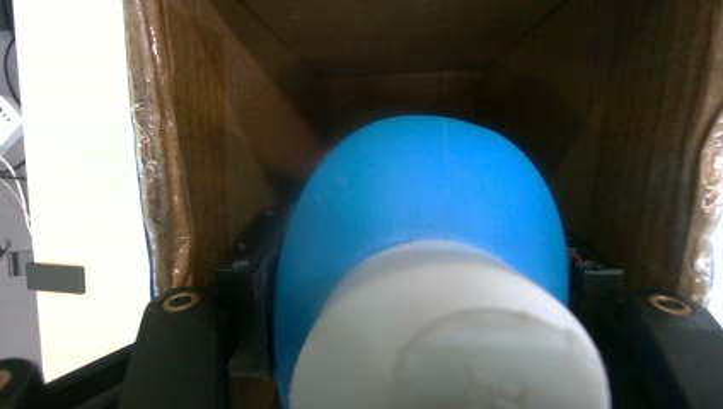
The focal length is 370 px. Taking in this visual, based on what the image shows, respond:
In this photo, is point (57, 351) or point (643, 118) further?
point (57, 351)

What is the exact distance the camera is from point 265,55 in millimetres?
118

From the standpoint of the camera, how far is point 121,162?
26.0cm

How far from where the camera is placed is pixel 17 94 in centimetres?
27.4

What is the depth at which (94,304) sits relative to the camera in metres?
0.276

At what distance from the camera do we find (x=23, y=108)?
261 mm

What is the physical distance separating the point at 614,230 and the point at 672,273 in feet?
0.050

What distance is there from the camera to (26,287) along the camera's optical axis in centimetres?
29.0

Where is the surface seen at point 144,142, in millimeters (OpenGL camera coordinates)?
(-39, 11, -65)

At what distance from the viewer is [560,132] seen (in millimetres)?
108

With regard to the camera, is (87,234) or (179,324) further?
(87,234)

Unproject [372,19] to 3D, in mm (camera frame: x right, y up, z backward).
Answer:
(3, 59, -118)

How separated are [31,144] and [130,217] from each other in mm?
88

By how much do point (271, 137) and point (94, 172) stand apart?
21.2cm

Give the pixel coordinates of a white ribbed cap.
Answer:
[452,331]

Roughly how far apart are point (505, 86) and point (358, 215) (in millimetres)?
127

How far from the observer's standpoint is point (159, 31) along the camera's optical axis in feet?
0.213

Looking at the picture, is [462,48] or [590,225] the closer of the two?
[590,225]
